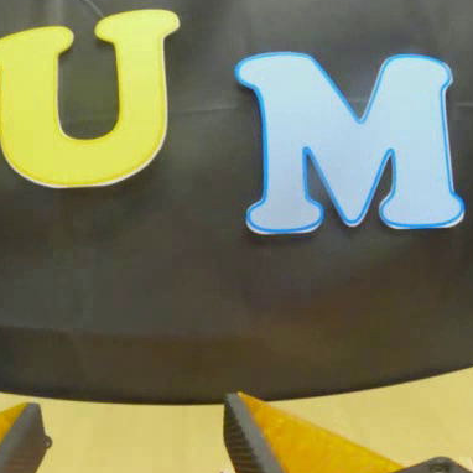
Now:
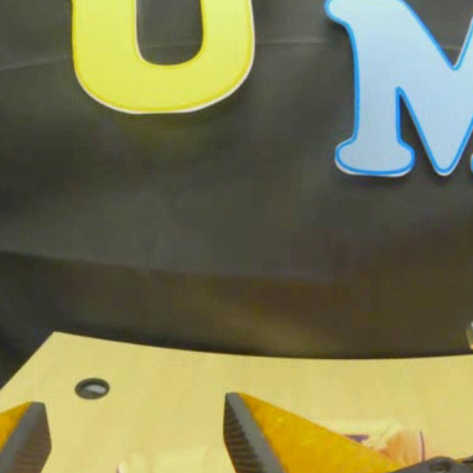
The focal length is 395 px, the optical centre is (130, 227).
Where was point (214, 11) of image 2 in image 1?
[130, 83]
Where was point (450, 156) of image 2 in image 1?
[358, 207]
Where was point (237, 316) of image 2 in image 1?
[165, 370]
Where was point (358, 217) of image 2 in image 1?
[272, 271]
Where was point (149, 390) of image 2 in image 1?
[90, 442]
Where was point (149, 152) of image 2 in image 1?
[71, 222]
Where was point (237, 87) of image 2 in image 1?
[151, 159]
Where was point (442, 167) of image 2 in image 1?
[351, 219]
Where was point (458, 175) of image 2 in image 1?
[367, 224]
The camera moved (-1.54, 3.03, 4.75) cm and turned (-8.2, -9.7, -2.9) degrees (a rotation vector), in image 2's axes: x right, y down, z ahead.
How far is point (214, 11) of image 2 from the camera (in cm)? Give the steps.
Match in image 1: (130, 83)
Lens distortion: too large to triangulate
Depth by eye ≈ 57.0 cm
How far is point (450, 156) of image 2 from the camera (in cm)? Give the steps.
Match in image 1: (358, 207)
Lens distortion: too large to triangulate
Depth by eye ≈ 46.9 cm
